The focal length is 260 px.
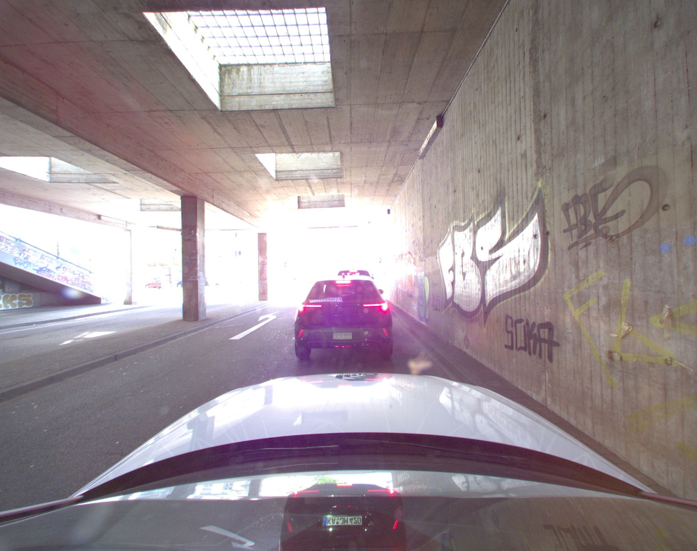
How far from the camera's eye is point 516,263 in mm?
3214

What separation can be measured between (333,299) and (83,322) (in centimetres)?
1112

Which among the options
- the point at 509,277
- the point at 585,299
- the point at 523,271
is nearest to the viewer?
the point at 585,299

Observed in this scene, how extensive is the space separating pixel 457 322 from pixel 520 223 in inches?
99.6

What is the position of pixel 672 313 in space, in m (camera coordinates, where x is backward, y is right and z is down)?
(-1.68, 2.05, 0.25)

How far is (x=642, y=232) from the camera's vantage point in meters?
1.85

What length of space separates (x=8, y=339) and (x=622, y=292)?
41.6 feet

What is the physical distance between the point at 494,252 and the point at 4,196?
16748 mm

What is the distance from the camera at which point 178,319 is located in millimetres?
8828

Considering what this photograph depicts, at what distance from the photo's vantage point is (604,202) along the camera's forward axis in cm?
211

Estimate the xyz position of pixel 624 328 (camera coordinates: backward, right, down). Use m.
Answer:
(-1.97, 2.04, 0.40)

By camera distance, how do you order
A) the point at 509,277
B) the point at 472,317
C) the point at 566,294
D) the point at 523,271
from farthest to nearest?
the point at 472,317, the point at 509,277, the point at 523,271, the point at 566,294

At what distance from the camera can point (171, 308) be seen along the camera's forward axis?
551 inches

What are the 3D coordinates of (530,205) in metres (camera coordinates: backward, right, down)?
(-2.95, 2.00, -0.76)

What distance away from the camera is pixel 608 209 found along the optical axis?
2074mm

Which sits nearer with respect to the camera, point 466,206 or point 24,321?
point 466,206

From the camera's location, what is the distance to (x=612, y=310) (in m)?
2.06

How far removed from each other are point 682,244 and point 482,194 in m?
2.65

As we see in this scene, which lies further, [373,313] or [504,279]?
[373,313]

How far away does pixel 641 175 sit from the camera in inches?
72.6

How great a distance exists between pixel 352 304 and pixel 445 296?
96.0 inches

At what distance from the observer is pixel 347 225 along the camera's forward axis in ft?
56.9

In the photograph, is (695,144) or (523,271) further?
(523,271)
